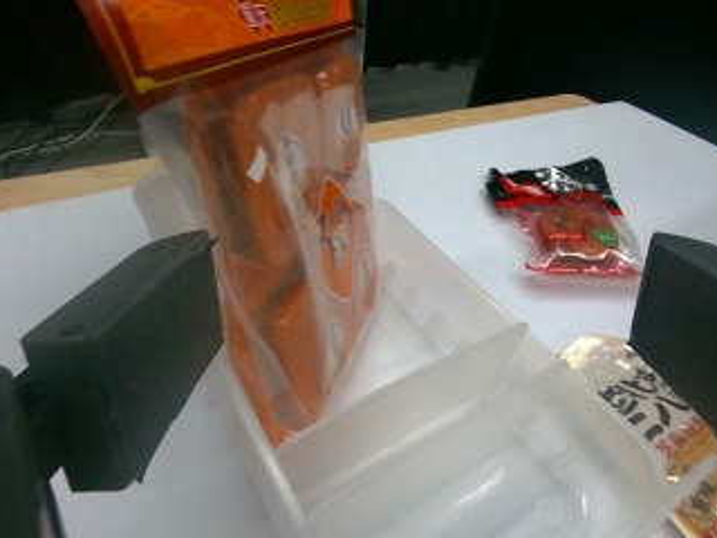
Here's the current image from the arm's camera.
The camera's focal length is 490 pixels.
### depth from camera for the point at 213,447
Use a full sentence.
The point at 213,447 sits 23.1 cm from the camera.

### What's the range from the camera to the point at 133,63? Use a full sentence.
The point at 133,63 lies at roughly 10.9 cm from the camera.

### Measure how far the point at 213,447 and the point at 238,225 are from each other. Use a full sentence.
The estimated distance from the point at 238,225 to the point at 213,447 is 13.0 cm.

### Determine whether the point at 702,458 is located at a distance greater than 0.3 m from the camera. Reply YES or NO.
NO

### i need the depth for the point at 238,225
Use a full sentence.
The distance from the camera to the point at 238,225 is 14.9 cm.

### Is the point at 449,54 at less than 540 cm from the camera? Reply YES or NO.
YES

